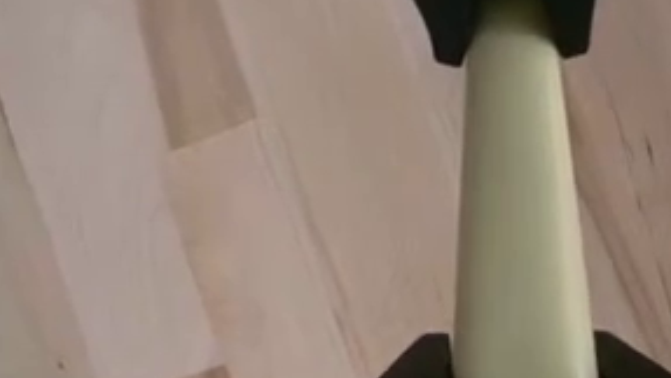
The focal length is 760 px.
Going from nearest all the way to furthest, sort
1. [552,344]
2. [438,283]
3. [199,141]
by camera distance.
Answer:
[552,344], [438,283], [199,141]

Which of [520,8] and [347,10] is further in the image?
[347,10]

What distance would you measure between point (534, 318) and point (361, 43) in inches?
6.45

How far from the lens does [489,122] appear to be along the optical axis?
0.294 feet

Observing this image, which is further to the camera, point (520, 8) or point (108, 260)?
point (108, 260)

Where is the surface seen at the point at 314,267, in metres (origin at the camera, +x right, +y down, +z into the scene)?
(-0.005, 0.024, 0.231)

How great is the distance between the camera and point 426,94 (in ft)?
0.739

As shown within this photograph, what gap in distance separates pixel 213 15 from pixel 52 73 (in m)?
0.056

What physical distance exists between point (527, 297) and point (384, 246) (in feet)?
0.484

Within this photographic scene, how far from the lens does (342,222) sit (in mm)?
230

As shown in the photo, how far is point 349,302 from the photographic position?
0.749ft

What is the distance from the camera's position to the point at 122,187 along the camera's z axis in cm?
24.8

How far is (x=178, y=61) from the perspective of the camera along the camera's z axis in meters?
0.245

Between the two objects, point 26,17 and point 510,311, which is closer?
point 510,311

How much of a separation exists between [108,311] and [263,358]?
0.171ft

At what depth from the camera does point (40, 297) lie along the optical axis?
0.832ft

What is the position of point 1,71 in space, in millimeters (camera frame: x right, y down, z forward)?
(-105, -37, 260)

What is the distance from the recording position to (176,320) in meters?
0.242

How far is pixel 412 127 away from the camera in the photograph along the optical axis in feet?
0.741

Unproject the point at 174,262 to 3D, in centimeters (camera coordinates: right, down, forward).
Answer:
(-4.9, 2.3, 24.3)

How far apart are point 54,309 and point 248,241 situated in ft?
0.223

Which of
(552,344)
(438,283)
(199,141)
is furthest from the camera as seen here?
(199,141)

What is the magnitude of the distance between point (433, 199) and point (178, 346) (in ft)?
0.301
